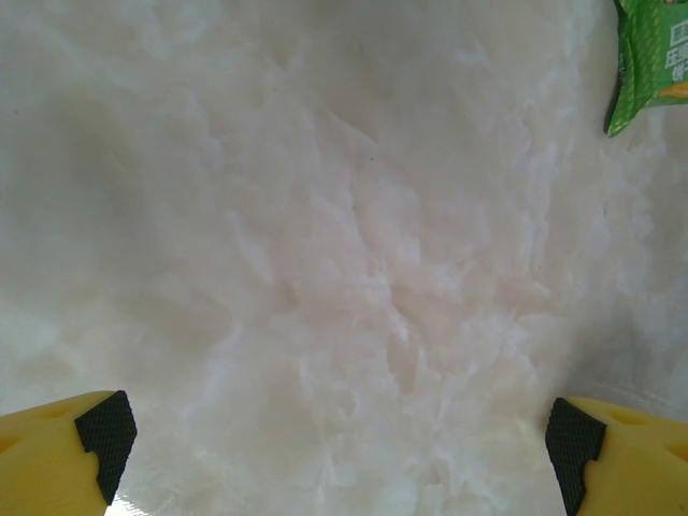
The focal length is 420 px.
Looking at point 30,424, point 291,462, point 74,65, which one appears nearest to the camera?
point 30,424

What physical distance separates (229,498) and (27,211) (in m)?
0.123

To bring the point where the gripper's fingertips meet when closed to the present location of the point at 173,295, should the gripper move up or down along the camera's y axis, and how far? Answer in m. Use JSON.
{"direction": "up", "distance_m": 0.023}

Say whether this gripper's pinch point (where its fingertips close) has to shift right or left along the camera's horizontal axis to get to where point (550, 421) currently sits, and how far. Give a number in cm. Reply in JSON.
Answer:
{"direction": "right", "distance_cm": 4.7}

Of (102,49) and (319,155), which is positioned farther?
(319,155)

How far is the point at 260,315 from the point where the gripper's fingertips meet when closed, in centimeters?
6.9

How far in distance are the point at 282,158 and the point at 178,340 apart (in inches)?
2.85

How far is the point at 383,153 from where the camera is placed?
166mm

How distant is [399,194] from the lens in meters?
0.172

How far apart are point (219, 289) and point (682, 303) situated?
29.7cm

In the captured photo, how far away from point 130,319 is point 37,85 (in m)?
0.073

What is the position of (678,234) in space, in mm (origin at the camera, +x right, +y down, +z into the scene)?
(214, -17, 261)

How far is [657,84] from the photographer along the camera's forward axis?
0.201 m

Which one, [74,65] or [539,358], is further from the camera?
[539,358]

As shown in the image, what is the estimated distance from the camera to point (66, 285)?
0.128 metres

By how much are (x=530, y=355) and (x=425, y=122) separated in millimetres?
134

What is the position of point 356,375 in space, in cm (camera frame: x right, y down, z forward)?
(0.8, 4.8, 17.7)

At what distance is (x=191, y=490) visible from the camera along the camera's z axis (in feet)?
0.506

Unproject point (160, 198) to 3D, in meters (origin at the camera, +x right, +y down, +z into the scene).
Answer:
(-0.056, -0.020, 0.135)

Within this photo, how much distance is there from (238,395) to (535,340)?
0.155m

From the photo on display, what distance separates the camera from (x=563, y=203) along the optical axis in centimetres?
21.3

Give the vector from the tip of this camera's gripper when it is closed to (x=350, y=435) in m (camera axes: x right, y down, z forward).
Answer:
(0.005, 0.040, 0.087)

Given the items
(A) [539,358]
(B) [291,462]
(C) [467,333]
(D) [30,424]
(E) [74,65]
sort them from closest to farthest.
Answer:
1. (D) [30,424]
2. (E) [74,65]
3. (B) [291,462]
4. (C) [467,333]
5. (A) [539,358]

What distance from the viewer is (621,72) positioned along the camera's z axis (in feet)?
0.695

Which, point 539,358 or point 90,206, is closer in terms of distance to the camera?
point 90,206

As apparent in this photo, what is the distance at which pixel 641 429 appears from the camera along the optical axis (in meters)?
0.076

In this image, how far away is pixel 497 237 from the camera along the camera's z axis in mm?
197
